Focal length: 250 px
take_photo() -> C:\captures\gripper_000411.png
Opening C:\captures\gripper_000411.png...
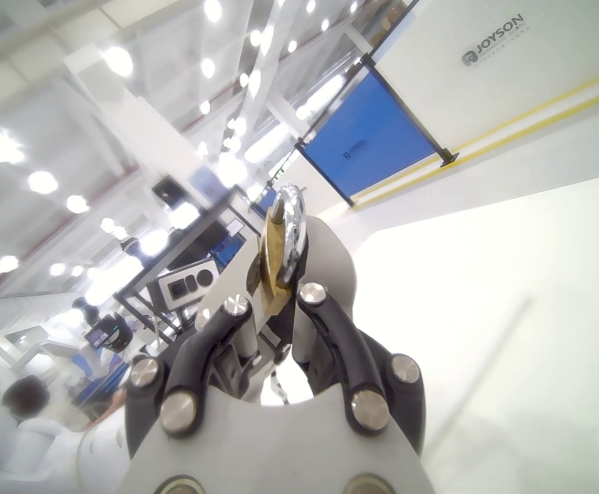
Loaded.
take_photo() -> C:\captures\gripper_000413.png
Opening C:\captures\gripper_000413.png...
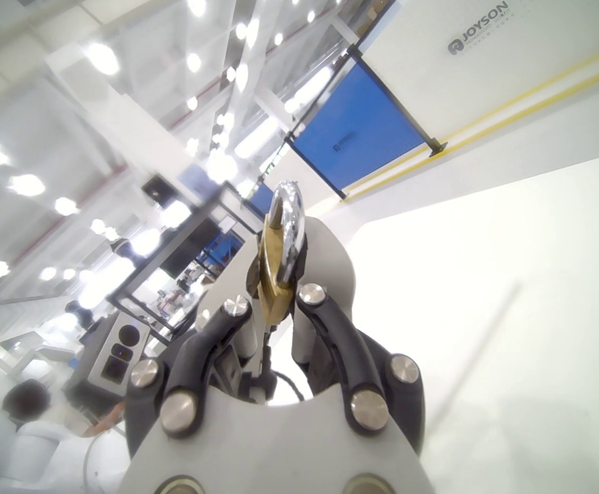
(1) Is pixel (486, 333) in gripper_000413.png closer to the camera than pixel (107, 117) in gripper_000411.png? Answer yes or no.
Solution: Yes.
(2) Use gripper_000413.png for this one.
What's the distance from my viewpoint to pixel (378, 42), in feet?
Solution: 6.2 feet.
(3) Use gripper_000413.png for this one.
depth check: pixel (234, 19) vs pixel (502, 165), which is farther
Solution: Pixel (234, 19).
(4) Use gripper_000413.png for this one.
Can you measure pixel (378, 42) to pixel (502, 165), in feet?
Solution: 4.3 feet.
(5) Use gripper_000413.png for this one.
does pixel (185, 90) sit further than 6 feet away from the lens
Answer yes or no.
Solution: Yes.
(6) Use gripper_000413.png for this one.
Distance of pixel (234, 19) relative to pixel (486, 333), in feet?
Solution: 16.2 feet.
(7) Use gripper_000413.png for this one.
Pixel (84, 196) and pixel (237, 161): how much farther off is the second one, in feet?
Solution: 5.8 feet.
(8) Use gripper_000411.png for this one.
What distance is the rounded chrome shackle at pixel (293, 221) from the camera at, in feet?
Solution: 0.3 feet.
